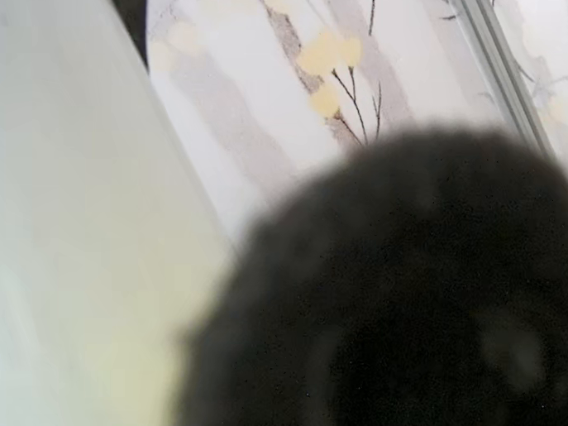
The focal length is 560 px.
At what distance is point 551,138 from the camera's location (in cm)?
79.6

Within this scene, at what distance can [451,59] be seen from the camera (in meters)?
0.770

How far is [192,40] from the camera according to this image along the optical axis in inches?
27.27

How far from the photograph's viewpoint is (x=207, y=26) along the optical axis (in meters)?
0.696

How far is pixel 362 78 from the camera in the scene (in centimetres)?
74.1

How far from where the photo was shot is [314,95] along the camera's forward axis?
727 millimetres

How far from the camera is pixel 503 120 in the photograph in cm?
78.9

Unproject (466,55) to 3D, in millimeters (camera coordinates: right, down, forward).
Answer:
(262, -210, 776)

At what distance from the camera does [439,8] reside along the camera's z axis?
2.514 feet

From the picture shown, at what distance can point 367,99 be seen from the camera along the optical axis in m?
0.742
